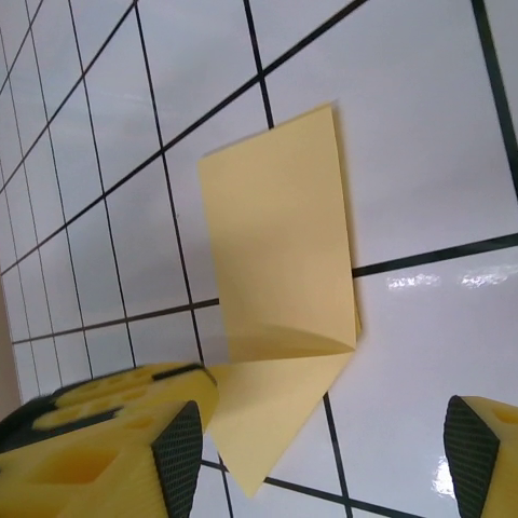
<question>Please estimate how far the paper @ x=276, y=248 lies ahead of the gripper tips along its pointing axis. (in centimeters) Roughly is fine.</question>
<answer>Roughly 12 centimeters.</answer>
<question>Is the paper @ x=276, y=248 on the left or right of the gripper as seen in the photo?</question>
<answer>That's left.</answer>
